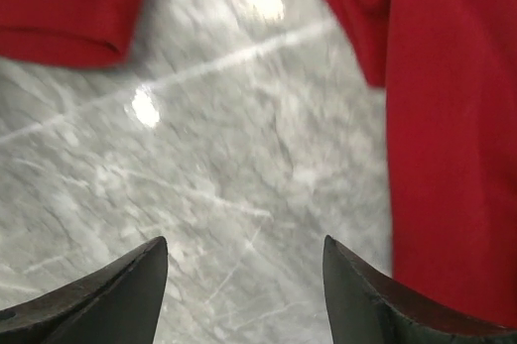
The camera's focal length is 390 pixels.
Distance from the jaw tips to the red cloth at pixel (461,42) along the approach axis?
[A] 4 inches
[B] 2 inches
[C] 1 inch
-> A
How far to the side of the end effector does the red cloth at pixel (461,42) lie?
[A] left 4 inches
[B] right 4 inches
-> B
